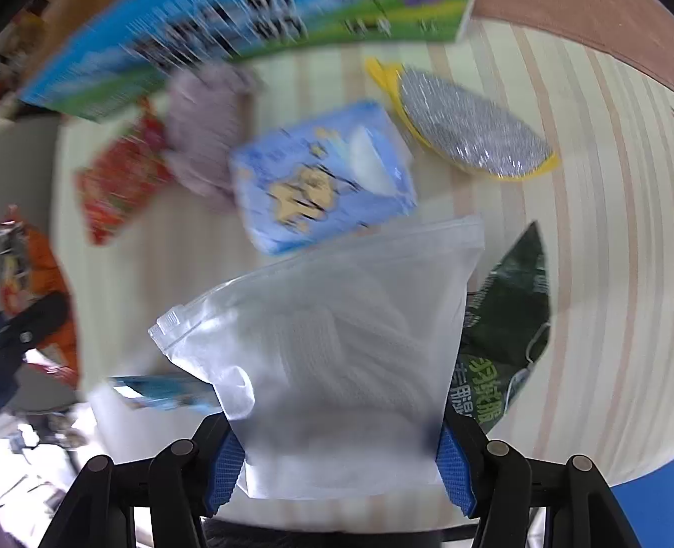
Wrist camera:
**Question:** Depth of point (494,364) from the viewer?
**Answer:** 13.8 centimetres.

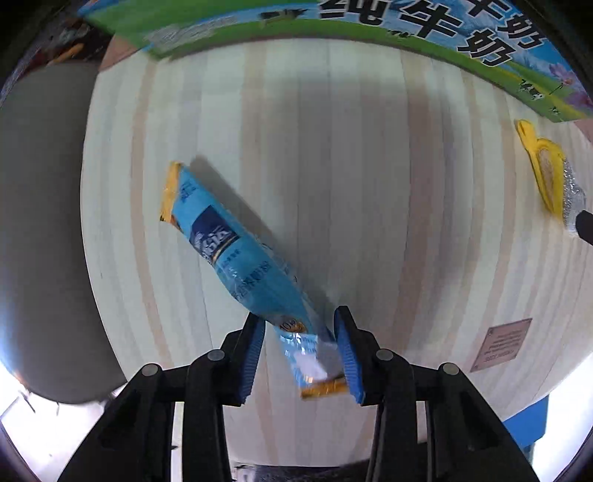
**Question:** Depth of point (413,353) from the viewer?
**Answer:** 11.1 centimetres.

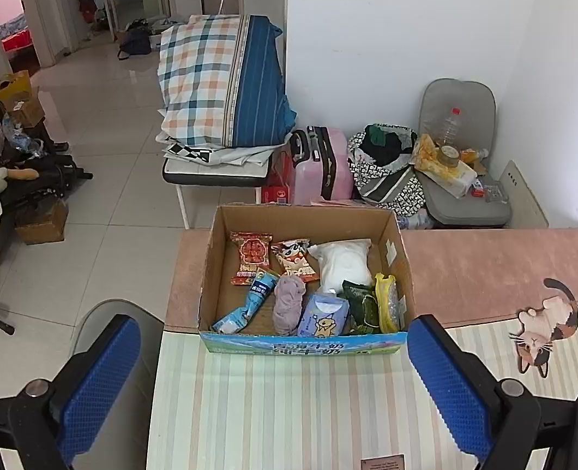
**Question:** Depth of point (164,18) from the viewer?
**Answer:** 318.8 centimetres.

